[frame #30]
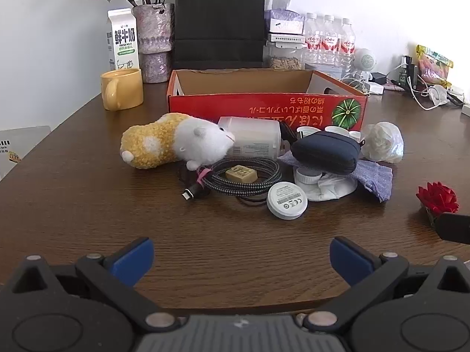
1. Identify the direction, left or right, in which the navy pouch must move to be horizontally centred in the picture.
left
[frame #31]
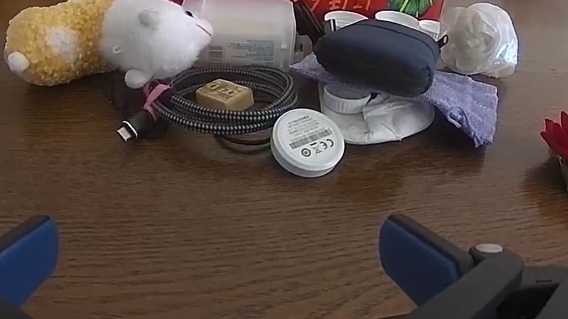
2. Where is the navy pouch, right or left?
right
